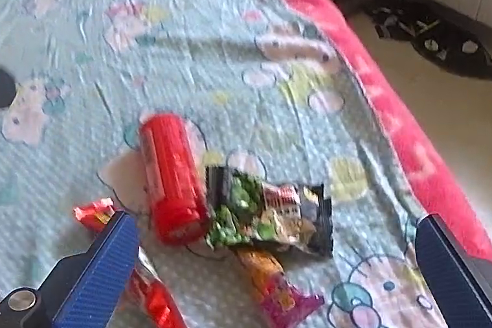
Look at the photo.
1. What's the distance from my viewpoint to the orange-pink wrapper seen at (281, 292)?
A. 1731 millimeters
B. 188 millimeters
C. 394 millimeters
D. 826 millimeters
B
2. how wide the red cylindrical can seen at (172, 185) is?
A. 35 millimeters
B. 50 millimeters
A
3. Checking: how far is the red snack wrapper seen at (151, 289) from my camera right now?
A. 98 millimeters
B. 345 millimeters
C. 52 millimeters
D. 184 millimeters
D
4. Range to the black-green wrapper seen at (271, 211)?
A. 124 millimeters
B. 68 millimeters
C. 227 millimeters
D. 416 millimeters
C
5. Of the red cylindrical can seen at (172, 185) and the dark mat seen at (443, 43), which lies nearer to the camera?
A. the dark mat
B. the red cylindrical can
B
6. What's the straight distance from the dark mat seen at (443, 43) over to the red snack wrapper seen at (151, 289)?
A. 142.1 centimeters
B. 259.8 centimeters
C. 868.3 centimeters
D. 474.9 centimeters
A
